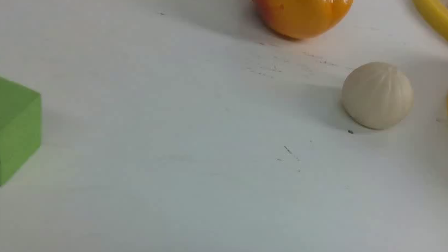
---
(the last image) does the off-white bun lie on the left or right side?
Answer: Right
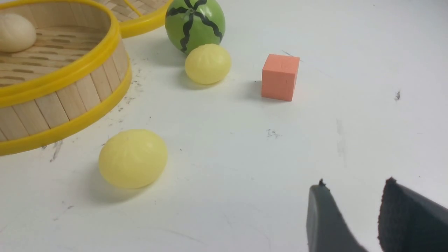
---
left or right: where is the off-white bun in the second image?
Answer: Left
